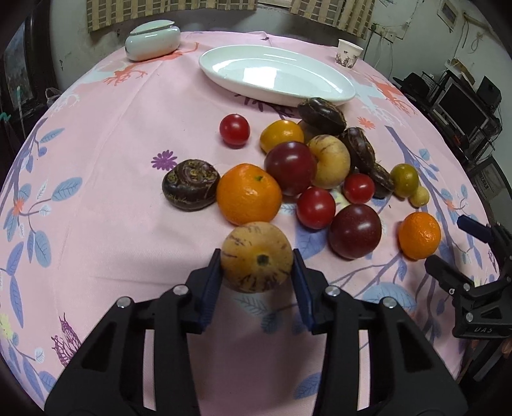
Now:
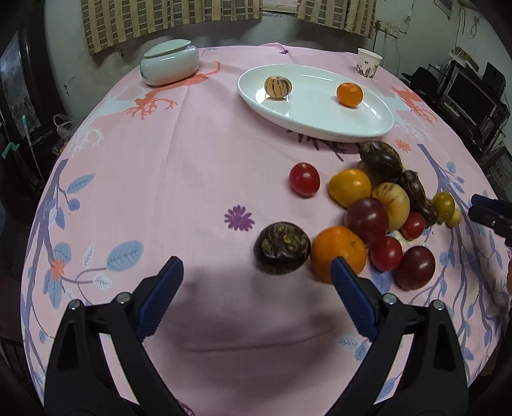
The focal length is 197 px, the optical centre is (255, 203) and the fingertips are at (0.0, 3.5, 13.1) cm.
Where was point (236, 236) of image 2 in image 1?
[156, 174]
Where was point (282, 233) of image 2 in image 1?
[190, 166]
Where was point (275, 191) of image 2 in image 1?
[206, 141]
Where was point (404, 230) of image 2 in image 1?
[346, 191]
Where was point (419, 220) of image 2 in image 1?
[367, 182]
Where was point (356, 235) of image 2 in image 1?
[271, 175]
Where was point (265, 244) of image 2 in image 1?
[171, 174]
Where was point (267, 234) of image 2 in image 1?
[177, 167]
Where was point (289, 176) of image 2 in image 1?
[219, 126]
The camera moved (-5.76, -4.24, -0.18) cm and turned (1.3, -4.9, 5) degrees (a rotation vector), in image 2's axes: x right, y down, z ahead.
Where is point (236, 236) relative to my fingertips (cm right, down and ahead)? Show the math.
In image 1: (156, 174)
Lens distortion: too large to triangulate
Depth ≈ 16.3 cm
Right of the camera = (x − centre x) × depth / focal length = (236 − 255) × 16.3 / 197 = -1.6 cm
Down from the camera = (y − centre y) × depth / focal length = (236 − 203) × 16.3 / 197 = 2.7 cm
From the fingertips = (right, down, depth) − fingertips = (-1.6, 2.7, 16.3) − (0.0, 3.5, 13.1) = (-1.6, -0.8, 3.2) cm
If I closed now, would that point be between the fingertips? no
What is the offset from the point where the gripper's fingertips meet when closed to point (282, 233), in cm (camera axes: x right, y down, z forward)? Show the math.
In image 1: (190, 166)
Lens distortion: small
Corrected for the turn = (190, 166) rotated by (-1.3, 4.9, -5) degrees = (206, 176)
Parallax in x = 206 − 282 = -76 px
Pixels from centre = 206 − 255 = -49 px
Depth = (focal length × move right − pixels from centre × move ahead) / parallax = (197 × (-5.76) − (-49) × (-0.18)) / (-76) = (-1134.72 − 8.82) / (-76) = -1143.54 / (-76) = 15.0 cm
Right of the camera = (x − centre x) × depth / focal length = (282 − 255) × 15.0 / 197 = 2.1 cm
Down from the camera = (y − centre y) × depth / focal length = (233 − 203) × 15.0 / 197 = 2.3 cm
From the fingertips = (right, down, depth) − fingertips = (2.1, 2.3, 15.0) − (0.0, 3.5, 13.1) = (2.1, -1.2, 1.9) cm
If I closed now, would that point be between the fingertips? no
